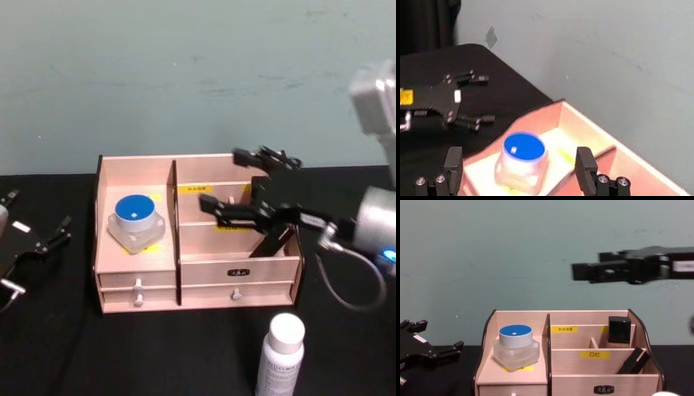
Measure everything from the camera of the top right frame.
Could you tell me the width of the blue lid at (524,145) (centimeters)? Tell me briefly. Looks like 5.0cm.
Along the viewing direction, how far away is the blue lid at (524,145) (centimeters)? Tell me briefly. Around 35.0cm.
